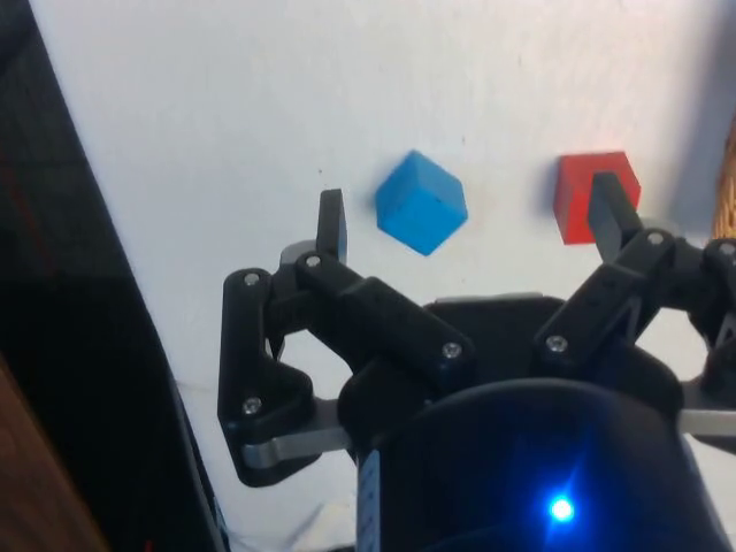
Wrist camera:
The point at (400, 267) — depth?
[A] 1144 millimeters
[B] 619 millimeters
B
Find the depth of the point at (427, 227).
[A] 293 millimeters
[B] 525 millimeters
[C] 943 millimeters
B
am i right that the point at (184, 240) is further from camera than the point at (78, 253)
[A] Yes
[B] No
B
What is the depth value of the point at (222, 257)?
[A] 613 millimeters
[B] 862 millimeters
A
